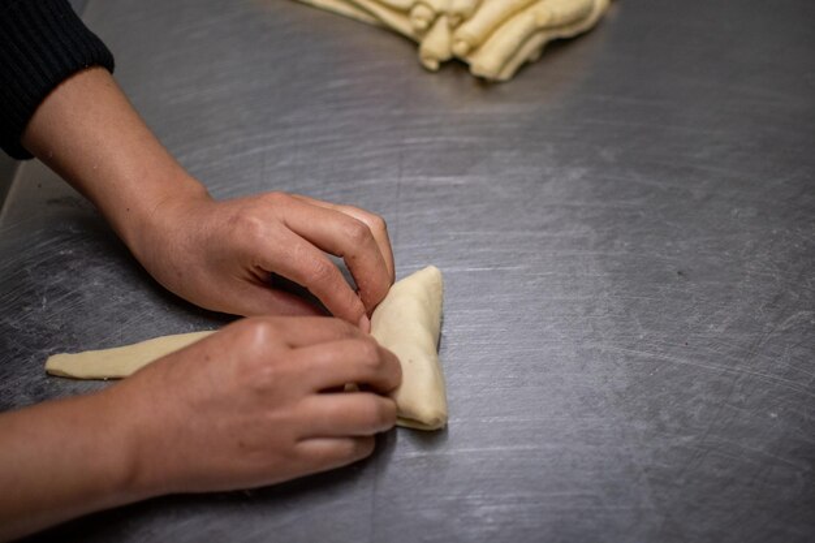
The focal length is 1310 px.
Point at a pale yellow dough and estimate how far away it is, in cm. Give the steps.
Location: (389, 328)
Endpoints: (46, 363), (436, 344)
Apparent size = sqrt((436 - 46)**2 + (363 - 344)**2) = 390 px
Actual size ~ 21.5 cm
Distance from the camera = focal length * actual size / apparent size = 1310 * 21.5 / 390 = 72.2 cm
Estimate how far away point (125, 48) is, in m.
0.948
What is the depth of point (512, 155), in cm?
85.3
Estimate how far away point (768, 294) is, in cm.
76.7
